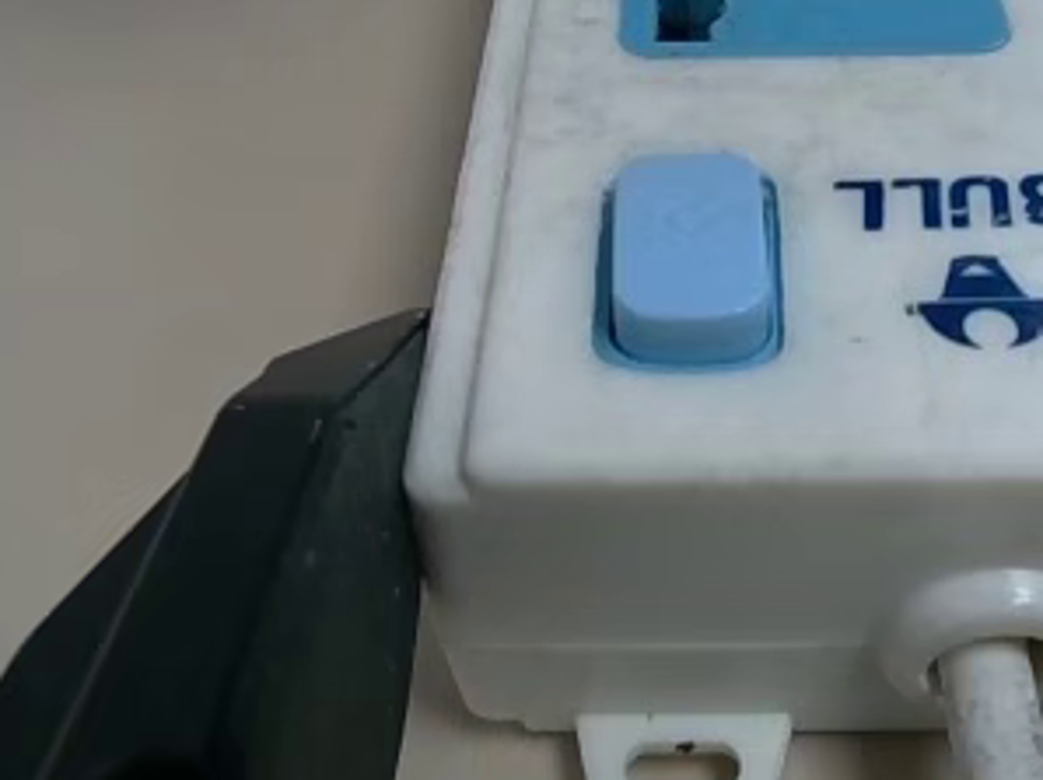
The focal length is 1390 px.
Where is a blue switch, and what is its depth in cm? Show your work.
Position in the image: (694, 257)
Edge pixels: (600, 262), (778, 262)
Apparent size = 778 − 600 = 178 px
Actual size ≈ 1.2 cm
Depth = focal length × actual size ÷ apparent size = 1390 × 1.2 ÷ 178 = 9.4 cm
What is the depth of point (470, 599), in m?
0.092
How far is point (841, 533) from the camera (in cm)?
8.7
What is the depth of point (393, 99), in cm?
16.3
